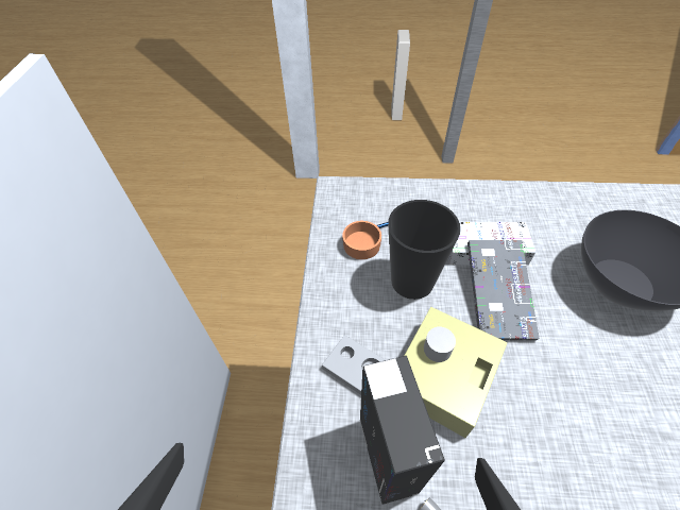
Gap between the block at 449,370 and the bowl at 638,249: 0.13 meters
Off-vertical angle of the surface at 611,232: 29°
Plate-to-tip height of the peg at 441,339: 0.02 meters
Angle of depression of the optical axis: 52°
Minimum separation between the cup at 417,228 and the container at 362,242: 0.03 meters
